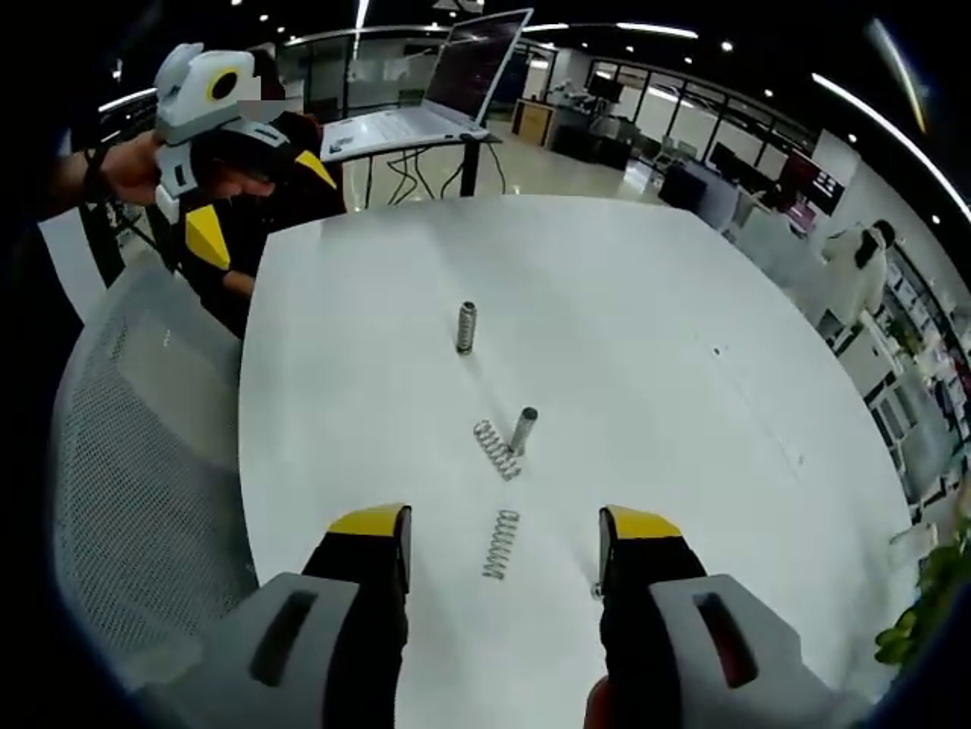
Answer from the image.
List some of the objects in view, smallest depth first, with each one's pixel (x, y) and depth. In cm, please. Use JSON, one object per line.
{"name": "metal pin", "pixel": [528, 416], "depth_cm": 21.5}
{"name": "metal spring", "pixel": [507, 523], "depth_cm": 22.0}
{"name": "metal spring", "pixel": [486, 433], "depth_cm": 26.7}
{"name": "metal pin", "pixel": [468, 312], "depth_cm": 27.4}
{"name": "black monitor", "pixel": [721, 157], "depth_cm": 320.3}
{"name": "gray mesh chair", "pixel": [666, 154], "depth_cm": 382.4}

